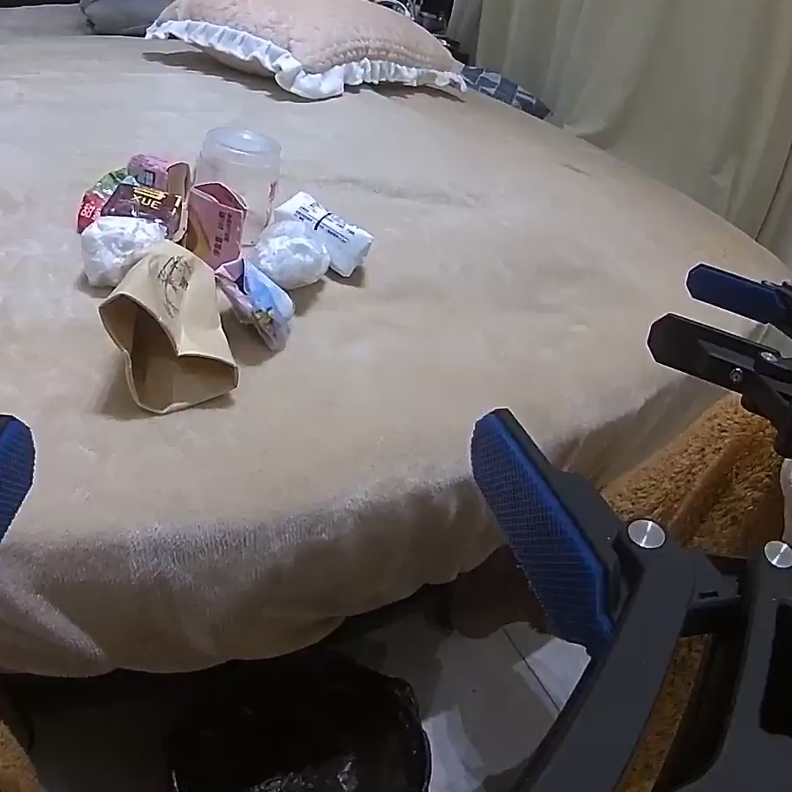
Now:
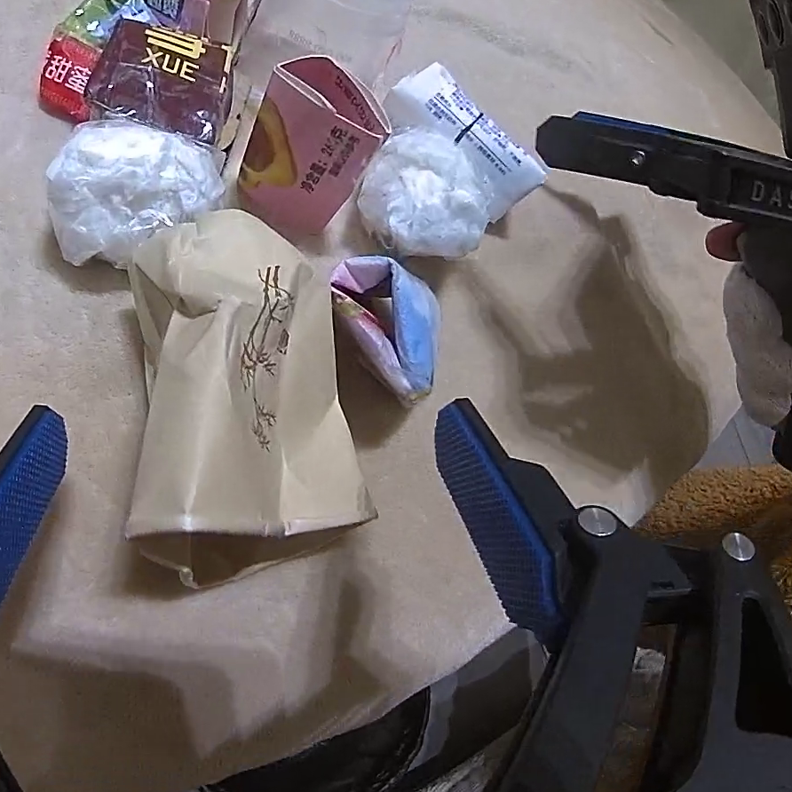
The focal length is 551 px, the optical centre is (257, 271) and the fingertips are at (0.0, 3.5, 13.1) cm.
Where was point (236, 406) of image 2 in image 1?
[154, 294]
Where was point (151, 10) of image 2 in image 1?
[138, 181]
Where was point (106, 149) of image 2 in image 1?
[109, 223]
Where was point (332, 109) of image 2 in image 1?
[218, 203]
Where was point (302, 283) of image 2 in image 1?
[197, 265]
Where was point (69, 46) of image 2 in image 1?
[93, 199]
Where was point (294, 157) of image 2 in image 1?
[206, 235]
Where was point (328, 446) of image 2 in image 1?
[210, 336]
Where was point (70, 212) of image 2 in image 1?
[92, 251]
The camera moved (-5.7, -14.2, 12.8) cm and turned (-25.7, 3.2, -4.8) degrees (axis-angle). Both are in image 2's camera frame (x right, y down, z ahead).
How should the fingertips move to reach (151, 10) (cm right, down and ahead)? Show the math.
In image 1: (138, 181)
Lens distortion: too large to triangulate
Depth ≈ 22.9 cm
Right of the camera ≈ -4.9 cm
Down from the camera ≈ -12.0 cm
From the fingertips = (right, down, depth) - fingertips = (-4.9, -12.0, 22.9) - (0.0, 3.5, 13.1) = (-4.9, -15.5, 9.8) cm
Between the fingers? no
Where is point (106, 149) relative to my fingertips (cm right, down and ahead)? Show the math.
In image 1: (109, 223)
Lens distortion: small
With the camera's turn undone = (109, 223) rotated by (25.7, -3.2, 4.8) degrees = (64, -77)
Disparity in y = -77 - 149 = -226 px
Pixels from centre = -77 - 271 = -348 px
Depth = (focal length · move down - pixels from centre · move ahead) / disparity = (551 · (-14.2) - (-348) · 12.8) / (-226) = (-7824.2 - (-4454.4)) / (-226) = -3369.8 / (-226) = 14.9 cm
Right of the camera ≈ -4.3 cm
Down from the camera ≈ -3.4 cm
From the fingertips = (right, down, depth) - fingertips = (-4.3, -3.4, 14.9) - (0.0, 3.5, 13.1) = (-4.3, -6.9, 1.8) cm
Between the fingers? no
